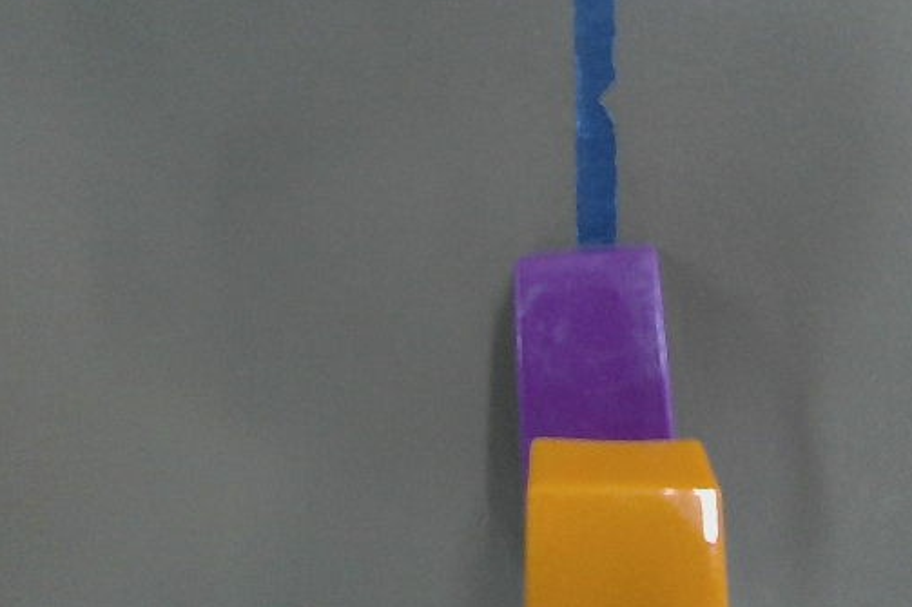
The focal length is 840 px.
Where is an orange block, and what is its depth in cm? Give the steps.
Location: (626, 531)
Opposite edges: (526, 548), (724, 548)
Size in pixels = 724 - 526 = 198 px
Physical size ≈ 3.1 cm
Depth = focal length * physical size / size in pixels = 840 * 3.1 / 198 = 13.2 cm
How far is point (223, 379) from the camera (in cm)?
20.9
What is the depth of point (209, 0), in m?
0.207
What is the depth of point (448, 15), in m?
0.202
